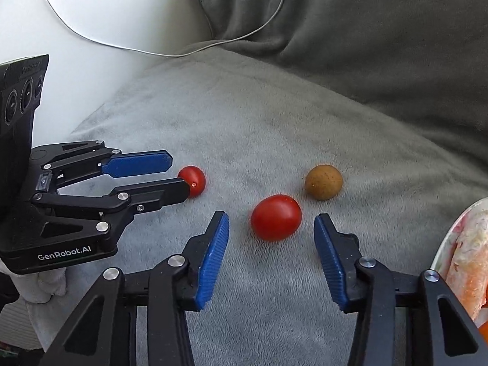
1. To pick up the cherry tomato at pixel (276, 218), how wide is it across?
0.033 m.
